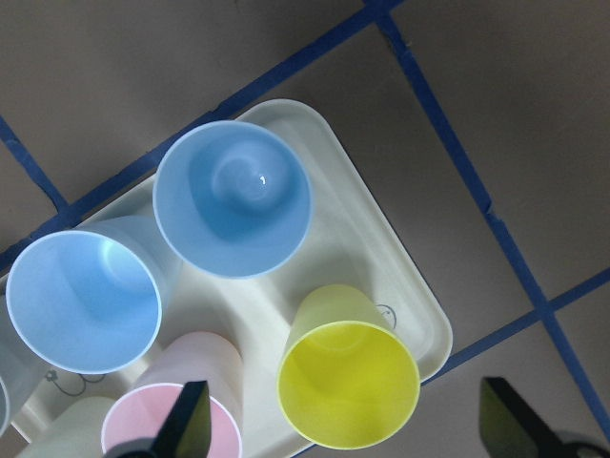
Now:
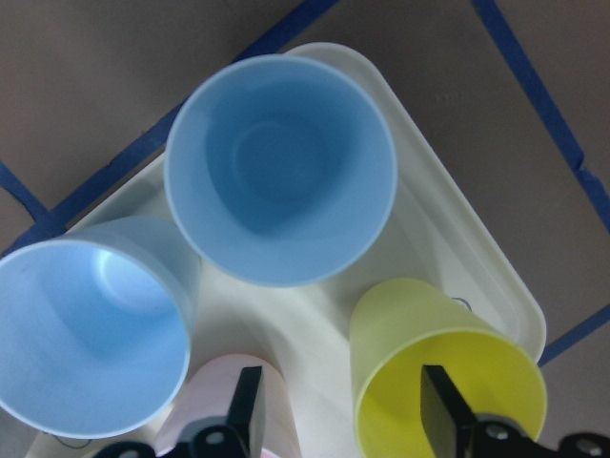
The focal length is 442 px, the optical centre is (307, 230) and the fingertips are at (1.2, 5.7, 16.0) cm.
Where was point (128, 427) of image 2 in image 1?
[111, 369]
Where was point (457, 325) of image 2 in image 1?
[356, 320]
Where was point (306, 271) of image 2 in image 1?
[252, 268]
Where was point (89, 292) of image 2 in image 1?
[94, 270]
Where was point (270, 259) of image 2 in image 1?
[226, 258]
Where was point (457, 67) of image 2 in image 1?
[392, 124]
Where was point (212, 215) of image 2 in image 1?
[188, 223]
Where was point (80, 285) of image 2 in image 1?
[88, 265]
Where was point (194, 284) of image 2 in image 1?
[172, 272]
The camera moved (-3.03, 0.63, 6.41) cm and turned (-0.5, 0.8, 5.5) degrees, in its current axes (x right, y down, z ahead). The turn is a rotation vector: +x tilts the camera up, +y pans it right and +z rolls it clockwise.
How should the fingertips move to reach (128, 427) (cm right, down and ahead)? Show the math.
In image 1: (111, 369)
Lens distortion: small
Without the rotation = (111, 369) rotated by (0.5, -0.8, -5.5) degrees = (118, 384)
Parallax in y = 384 − 427 = -43 px
Pixels from centre = 384 − 230 = 154 px
Depth = (focal length × move down − pixels from centre × move ahead) ÷ parallax = (442 × 0.63 − 154 × 6.41) ÷ (-43) = (278.46 − 987.14) ÷ (-43) = -708.68 ÷ (-43) = 16.5 cm
Right of the camera = (x − centre x) × depth ÷ focal length = (128 − 307) × 16.5 ÷ 442 = -6.7 cm
Down from the camera = (y − centre y) × depth ÷ focal length = (427 − 230) × 16.5 ÷ 442 = 7.4 cm
From the fingertips = (right, down, depth) − fingertips = (-6.7, 7.4, 16.5) − (1.2, 5.7, 16.0) = (-7.9, 1.7, 0.5) cm
If I closed now, would that point be between the fingertips? no
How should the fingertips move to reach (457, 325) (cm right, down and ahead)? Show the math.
In image 1: (356, 320)
Lens distortion: small
Without the rotation = (356, 320) rotated by (0.5, -0.8, -5.5) degrees = (358, 311)
Parallax in x = 358 − 457 = -99 px
Pixels from centre = 358 − 307 = 51 px
Depth = (focal length × move right − pixels from centre × move ahead) ÷ parallax = (442 × (-3.03) − 51 × 6.41) ÷ (-99) = (-1339.26 − 326.91) ÷ (-99) = -1666.17 ÷ (-99) = 16.8 cm
Right of the camera = (x − centre x) × depth ÷ focal length = (457 − 307) × 16.8 ÷ 442 = 5.7 cm
Down from the camera = (y − centre y) × depth ÷ focal length = (325 − 230) × 16.8 ÷ 442 = 3.6 cm
From the fingertips = (right, down, depth) − fingertips = (5.7, 3.6, 16.8) − (1.2, 5.7, 16.0) = (4.5, -2.1, 0.8) cm
If I closed now, would that point be between the fingertips? no
